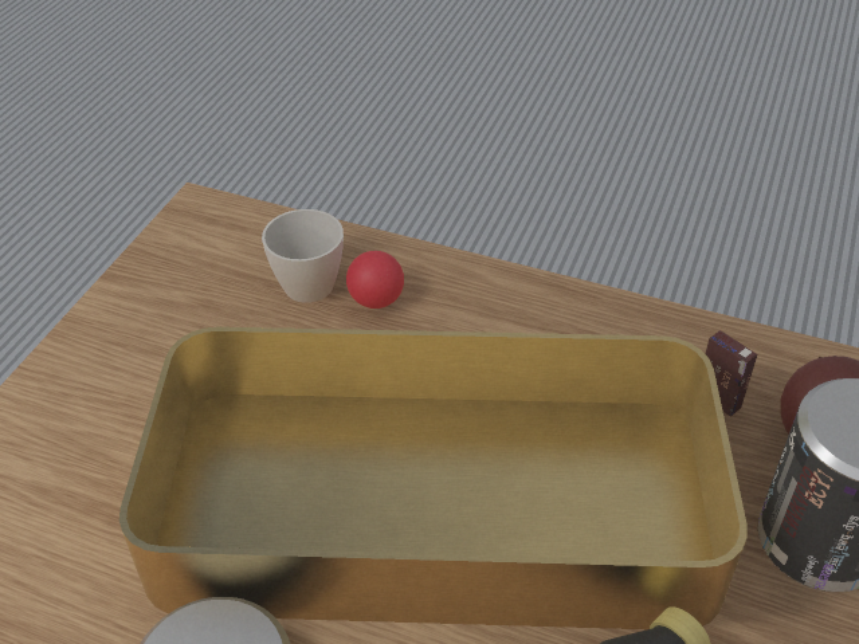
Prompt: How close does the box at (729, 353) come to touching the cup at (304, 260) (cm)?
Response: Roughly 27 cm

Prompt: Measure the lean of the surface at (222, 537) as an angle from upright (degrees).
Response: Roughly 90 deg

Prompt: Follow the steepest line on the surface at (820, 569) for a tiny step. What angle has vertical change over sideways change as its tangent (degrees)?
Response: Roughly 90 deg

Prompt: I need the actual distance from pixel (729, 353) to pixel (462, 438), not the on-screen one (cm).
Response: Roughly 18 cm

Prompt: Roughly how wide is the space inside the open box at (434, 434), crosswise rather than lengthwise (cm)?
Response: Roughly 16 cm

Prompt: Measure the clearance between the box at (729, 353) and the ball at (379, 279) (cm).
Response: Roughly 22 cm

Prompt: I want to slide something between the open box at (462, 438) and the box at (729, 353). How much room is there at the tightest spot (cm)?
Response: Roughly 2 cm

